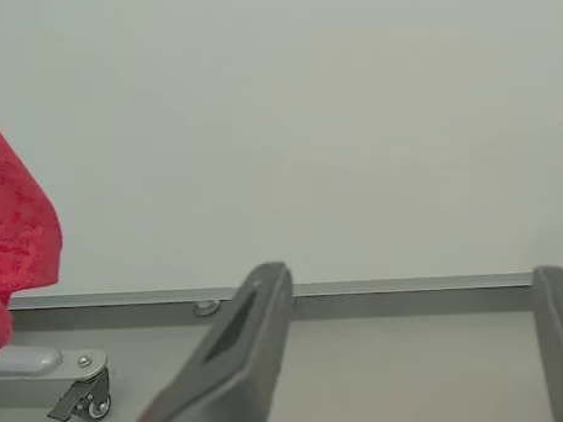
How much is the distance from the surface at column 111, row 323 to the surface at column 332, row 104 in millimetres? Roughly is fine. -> 493 mm
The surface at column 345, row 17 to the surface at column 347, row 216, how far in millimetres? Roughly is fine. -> 228 mm
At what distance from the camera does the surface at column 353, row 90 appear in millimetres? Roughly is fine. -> 631 mm
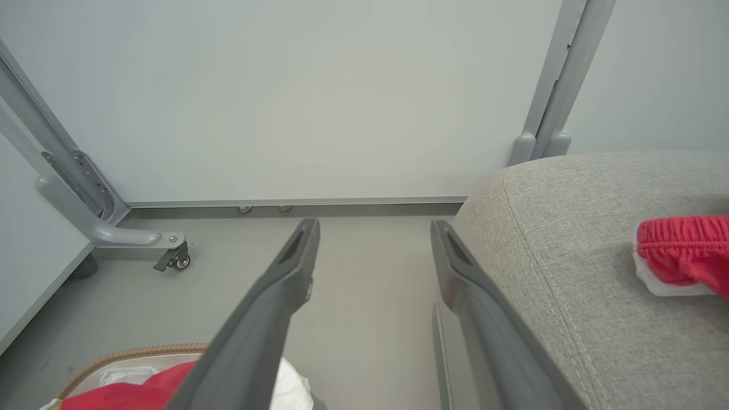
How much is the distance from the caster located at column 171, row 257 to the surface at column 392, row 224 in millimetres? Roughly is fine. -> 497 mm
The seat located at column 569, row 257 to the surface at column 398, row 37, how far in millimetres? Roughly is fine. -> 397 mm
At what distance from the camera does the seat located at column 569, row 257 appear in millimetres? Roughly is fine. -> 201 mm
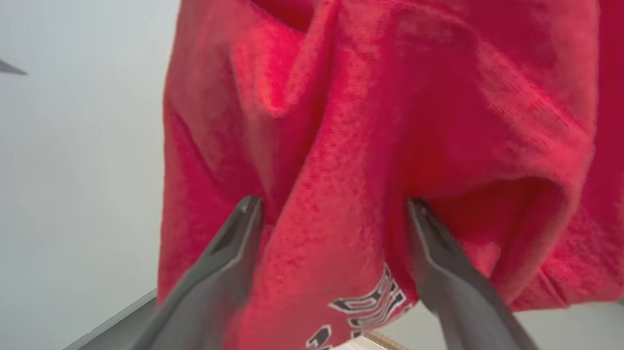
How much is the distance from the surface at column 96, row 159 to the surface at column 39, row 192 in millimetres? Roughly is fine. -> 72 mm
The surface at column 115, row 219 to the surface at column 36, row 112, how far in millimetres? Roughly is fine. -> 175 mm
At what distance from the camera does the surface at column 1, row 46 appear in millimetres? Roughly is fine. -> 344 mm
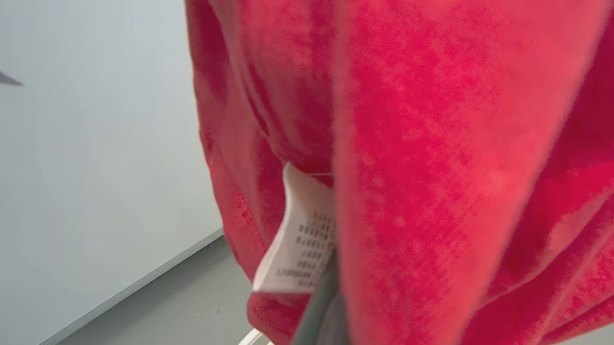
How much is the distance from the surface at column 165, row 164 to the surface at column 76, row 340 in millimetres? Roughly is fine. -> 335 mm
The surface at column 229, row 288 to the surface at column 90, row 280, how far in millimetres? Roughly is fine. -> 212 mm
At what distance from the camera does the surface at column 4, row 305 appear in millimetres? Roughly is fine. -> 490 mm
